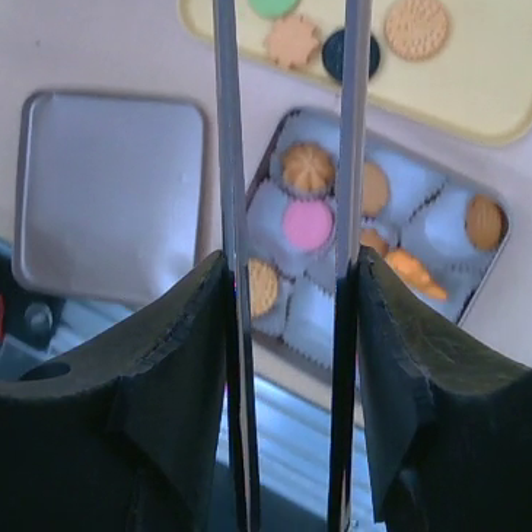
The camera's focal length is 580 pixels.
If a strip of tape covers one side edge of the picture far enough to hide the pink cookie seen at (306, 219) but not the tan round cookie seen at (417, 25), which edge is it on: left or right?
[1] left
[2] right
[1]
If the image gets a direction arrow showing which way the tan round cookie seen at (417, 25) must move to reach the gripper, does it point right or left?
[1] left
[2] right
[1]
